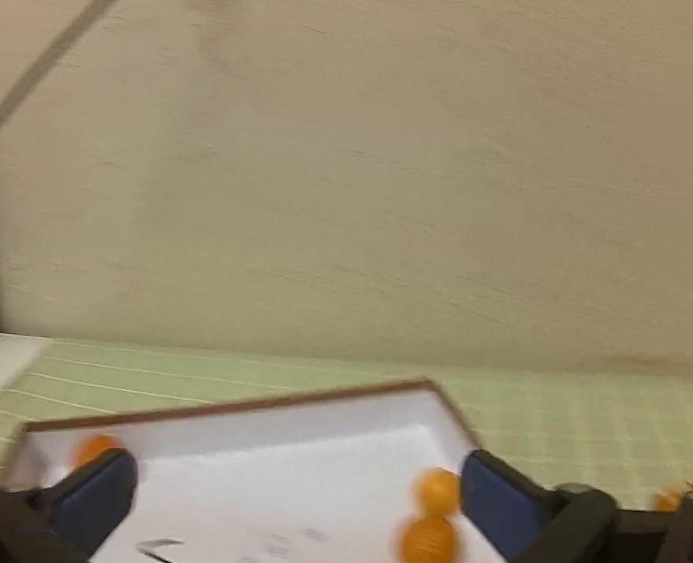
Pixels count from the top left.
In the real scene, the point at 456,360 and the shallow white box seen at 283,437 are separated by 220 millimetres, point to point.
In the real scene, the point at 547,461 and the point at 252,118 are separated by 403 millimetres, point to point.
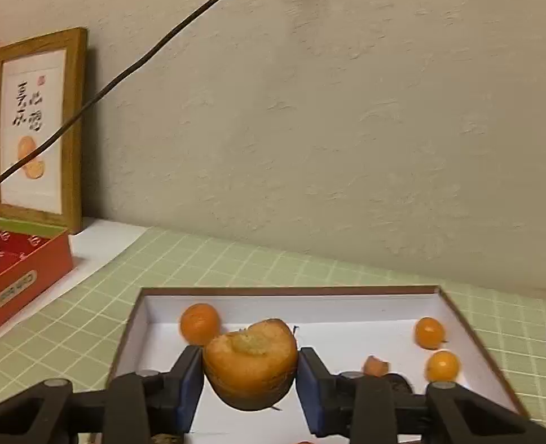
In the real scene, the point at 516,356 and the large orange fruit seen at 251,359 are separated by 395 millimetres, point to point.
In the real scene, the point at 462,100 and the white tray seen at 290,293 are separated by 329 millimetres, point to point.
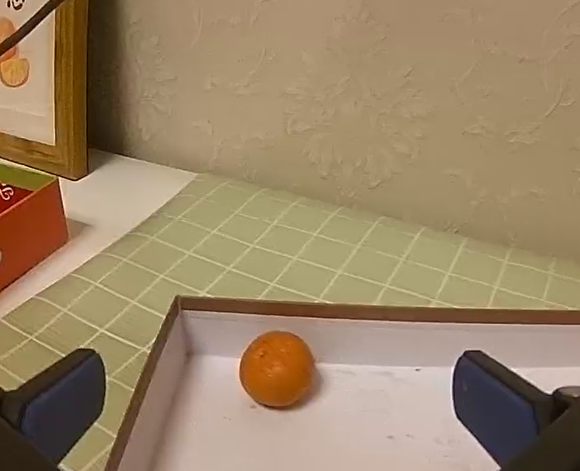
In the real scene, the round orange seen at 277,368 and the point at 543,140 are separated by 293 millimetres, point to point.
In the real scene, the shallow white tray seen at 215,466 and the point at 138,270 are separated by 199 millimetres, point to point.
